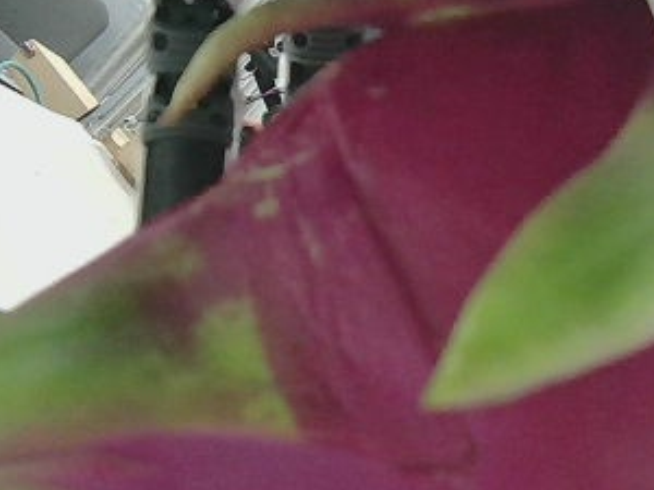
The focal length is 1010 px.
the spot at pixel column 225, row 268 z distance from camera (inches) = 4
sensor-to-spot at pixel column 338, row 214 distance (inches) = 4
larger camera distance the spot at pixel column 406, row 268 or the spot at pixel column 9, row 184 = spot at pixel column 9, row 184
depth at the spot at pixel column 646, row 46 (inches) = 4
